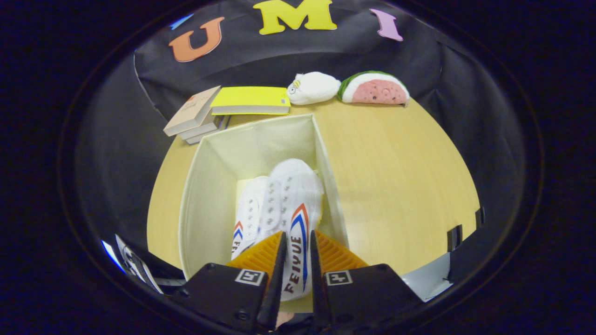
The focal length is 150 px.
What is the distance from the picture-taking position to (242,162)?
0.290 m

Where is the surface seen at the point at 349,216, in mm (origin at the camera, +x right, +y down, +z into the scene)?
(95, 104, 276)

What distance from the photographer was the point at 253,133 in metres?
0.236

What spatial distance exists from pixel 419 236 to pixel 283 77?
0.867 metres

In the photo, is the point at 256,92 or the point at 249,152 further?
the point at 256,92

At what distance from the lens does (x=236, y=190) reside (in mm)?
316

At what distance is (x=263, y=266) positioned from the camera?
82 millimetres

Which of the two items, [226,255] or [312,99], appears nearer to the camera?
[226,255]

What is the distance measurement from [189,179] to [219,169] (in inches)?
3.45

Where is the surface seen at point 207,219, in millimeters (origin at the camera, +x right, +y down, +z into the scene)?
(-153, 90, 193)

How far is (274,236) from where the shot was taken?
13.4cm

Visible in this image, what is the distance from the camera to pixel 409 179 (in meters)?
0.301

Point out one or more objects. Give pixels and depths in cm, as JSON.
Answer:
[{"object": "open storage box", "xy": [205, 186], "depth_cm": 21.0}]

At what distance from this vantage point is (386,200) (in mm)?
283

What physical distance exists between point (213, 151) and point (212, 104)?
259mm

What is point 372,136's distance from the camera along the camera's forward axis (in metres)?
0.387

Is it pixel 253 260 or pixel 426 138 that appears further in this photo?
pixel 426 138

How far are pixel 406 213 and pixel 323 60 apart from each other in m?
0.778
